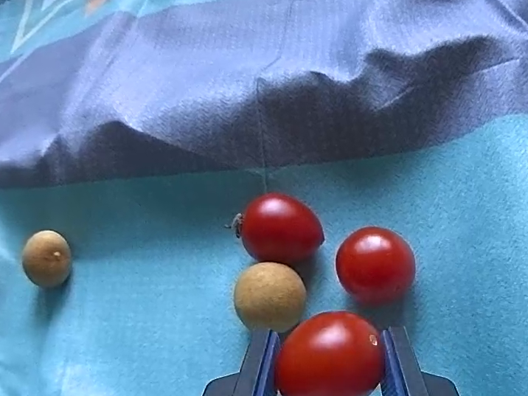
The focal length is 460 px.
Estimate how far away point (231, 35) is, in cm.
25.5
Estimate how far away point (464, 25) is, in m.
0.190
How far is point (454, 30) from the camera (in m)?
0.183
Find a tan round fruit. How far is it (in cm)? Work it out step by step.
Location: (269, 295)
Edges: (232, 295), (306, 299)
Apparent size = sqrt((306 - 232)^2 + (299 - 295)^2) = 74 px
Real size: about 2.7 cm
Distance from the camera = focal length * real size / apparent size = 460 * 2.7 / 74 = 16.8 cm
